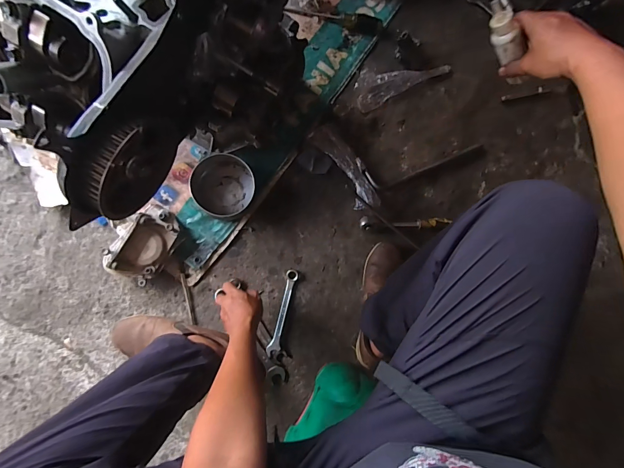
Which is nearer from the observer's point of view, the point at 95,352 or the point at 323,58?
the point at 95,352

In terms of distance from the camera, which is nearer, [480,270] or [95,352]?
[480,270]

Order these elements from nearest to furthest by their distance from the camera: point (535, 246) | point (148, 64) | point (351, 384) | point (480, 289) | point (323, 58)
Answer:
point (148, 64) < point (535, 246) < point (480, 289) < point (351, 384) < point (323, 58)

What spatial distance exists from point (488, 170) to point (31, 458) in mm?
979

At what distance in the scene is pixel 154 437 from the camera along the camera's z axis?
43.2 centimetres

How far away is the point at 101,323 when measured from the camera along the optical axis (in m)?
0.727

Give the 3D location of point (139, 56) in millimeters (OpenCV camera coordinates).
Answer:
(-163, -168, 307)

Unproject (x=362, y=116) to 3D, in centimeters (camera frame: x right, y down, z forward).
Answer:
(12.9, -29.9, 82.6)

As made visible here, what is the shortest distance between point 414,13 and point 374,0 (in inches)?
4.37

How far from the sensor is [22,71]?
0.307m

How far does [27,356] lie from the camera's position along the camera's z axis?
2.262 feet

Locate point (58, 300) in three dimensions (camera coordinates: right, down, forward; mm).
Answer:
(-562, 147, 720)

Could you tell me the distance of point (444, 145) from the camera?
84.3 cm

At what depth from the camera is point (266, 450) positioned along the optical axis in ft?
1.287

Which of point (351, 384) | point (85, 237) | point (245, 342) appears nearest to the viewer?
point (245, 342)

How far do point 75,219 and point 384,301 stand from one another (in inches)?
19.79

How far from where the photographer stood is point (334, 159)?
0.804m

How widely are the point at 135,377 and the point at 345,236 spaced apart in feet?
1.702

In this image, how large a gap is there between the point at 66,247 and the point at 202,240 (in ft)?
0.980

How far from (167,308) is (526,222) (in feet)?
2.338

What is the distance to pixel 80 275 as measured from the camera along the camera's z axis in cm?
73.0

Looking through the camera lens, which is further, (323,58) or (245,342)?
(323,58)

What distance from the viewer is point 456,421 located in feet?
1.246
